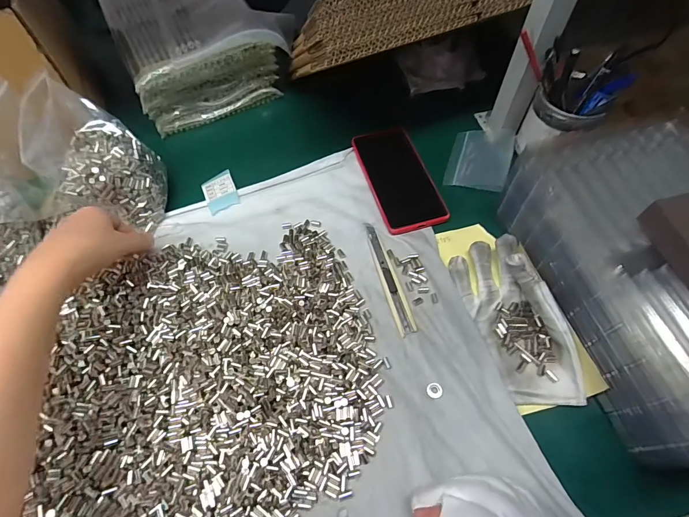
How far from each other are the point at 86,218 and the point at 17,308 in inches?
4.07

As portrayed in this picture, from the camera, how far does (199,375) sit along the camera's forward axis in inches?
13.89

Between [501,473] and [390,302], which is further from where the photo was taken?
[390,302]

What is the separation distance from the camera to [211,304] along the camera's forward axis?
39.7 centimetres

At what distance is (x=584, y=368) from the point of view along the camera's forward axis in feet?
1.094

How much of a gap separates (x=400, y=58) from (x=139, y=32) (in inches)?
14.52

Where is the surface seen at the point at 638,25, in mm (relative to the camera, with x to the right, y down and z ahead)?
(335, -265, 426)

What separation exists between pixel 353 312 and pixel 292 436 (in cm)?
13.0

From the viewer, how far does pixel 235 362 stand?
13.95 inches

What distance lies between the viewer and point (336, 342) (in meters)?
0.368

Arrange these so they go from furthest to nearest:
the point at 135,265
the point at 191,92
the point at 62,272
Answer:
the point at 191,92 > the point at 135,265 > the point at 62,272

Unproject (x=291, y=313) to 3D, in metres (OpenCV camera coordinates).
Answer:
(-0.054, 0.056, 0.379)

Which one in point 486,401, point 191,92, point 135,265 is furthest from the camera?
point 191,92

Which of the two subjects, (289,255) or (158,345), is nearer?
(158,345)

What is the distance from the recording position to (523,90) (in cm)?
43.6

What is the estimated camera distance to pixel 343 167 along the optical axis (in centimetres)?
48.9

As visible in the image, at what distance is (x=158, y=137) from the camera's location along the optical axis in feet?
1.754

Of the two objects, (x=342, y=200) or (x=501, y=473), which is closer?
(x=501, y=473)

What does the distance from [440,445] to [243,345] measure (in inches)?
7.91

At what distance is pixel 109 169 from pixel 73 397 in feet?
0.774

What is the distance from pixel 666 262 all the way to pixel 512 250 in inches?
5.14

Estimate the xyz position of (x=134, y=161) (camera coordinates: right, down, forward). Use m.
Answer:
(-0.238, -0.109, 0.423)

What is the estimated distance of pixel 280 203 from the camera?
1.544ft
